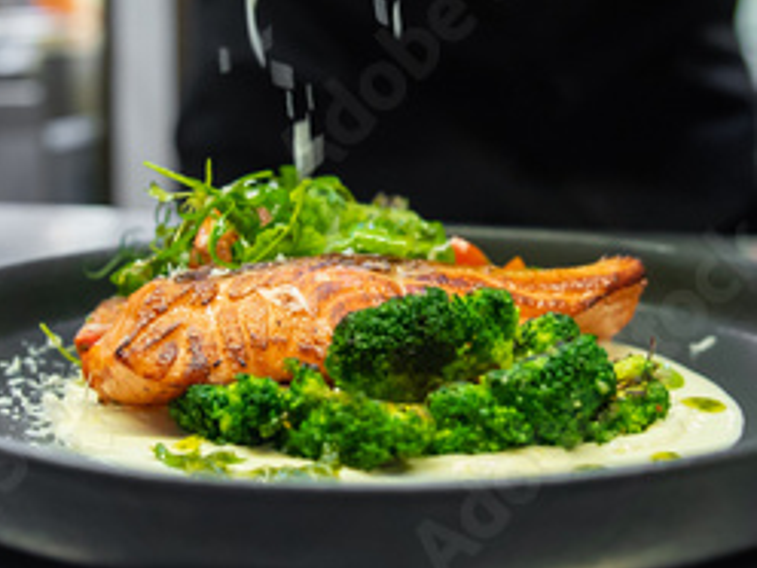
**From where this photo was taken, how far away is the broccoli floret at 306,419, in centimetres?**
57 cm or so.

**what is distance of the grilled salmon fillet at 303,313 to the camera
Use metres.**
0.63 m or so.

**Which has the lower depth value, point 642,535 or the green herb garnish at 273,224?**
Should be point 642,535.

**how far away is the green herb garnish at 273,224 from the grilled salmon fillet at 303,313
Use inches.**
approx 3 in

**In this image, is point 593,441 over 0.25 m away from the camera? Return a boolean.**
True

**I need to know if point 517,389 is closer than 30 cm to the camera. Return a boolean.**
False

